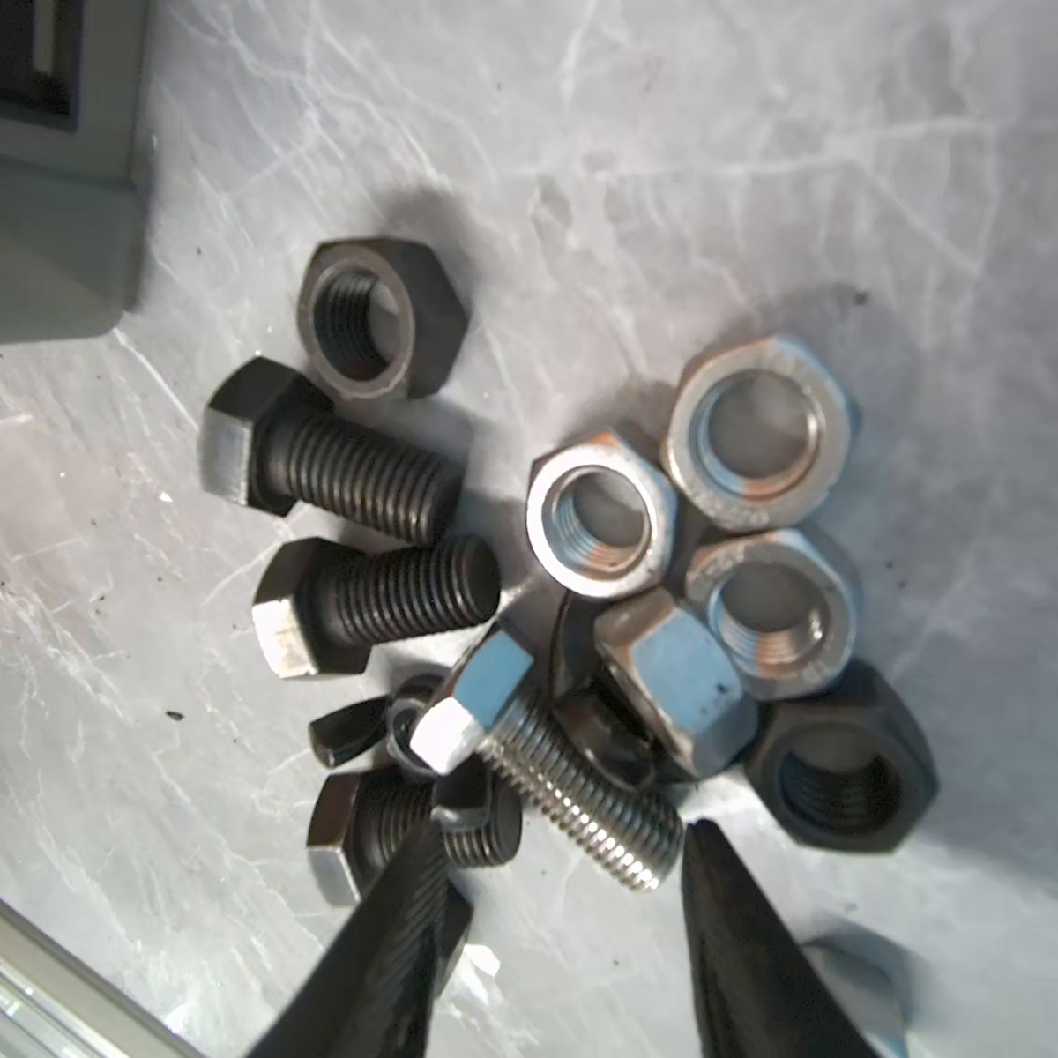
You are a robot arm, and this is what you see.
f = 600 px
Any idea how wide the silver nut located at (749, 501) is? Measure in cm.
2.4 centimeters

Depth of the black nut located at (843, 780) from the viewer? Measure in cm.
9.4 centimeters

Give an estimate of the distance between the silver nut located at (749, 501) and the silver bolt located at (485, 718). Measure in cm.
5.2 centimeters

